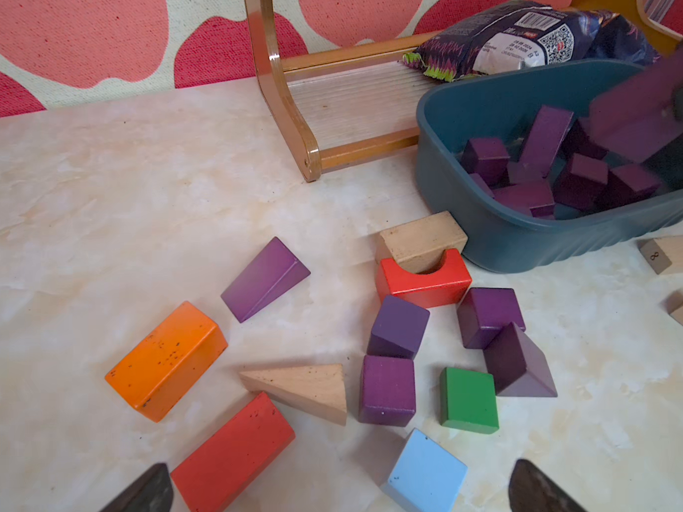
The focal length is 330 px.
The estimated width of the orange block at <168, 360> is 0.039 m.
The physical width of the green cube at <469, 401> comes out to 0.032 m.
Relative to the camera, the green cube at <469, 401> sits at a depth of 0.195 m.
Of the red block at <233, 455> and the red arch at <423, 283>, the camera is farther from the red arch.
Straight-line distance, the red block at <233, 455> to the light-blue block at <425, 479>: 0.099 m.
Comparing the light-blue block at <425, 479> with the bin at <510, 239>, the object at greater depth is the bin.
